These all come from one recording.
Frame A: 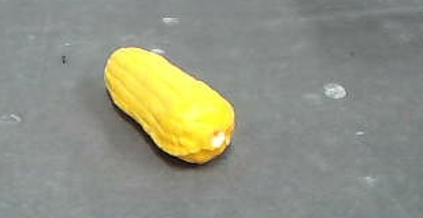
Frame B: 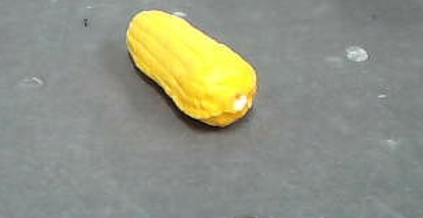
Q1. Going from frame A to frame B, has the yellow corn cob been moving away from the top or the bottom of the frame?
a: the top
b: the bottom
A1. b

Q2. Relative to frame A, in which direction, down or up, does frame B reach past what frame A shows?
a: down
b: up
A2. a

